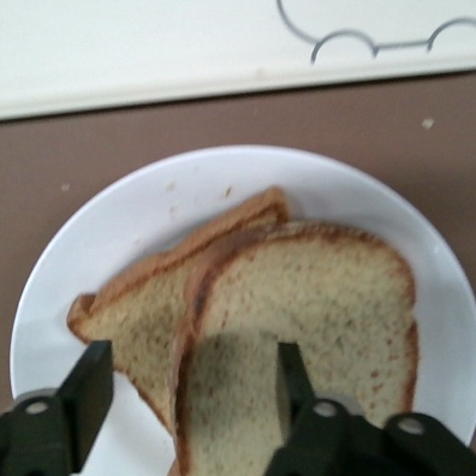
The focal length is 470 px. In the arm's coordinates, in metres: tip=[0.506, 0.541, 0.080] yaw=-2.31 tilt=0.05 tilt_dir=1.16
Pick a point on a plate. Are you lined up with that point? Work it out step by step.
Plate: at (141, 214)
Where the gripper would land: (200, 350)
Offset right in the picture ≈ -0.030 m
Offset up in the picture ≈ 0.046 m
Picture right, in the arm's axes = (cos(yaw), sin(yaw)) = (cos(-2.31), sin(-2.31)) = (-0.674, -0.739)
Picture up, in the arm's axes = (-sin(yaw), cos(yaw)) = (0.739, -0.674)
Move = offset right × picture right + offset up × picture up = -0.030 × (-0.674, -0.739) + 0.046 × (0.739, -0.674) = (0.054, -0.009) m
Target = tip + move = (0.506, 0.541) + (0.054, -0.009) = (0.560, 0.532) m
Length of the move = √(0.054² + (-0.009)²) = 0.055 m
Lined up (within 0.02 m)? 0.055 ≥ 0.02, so no
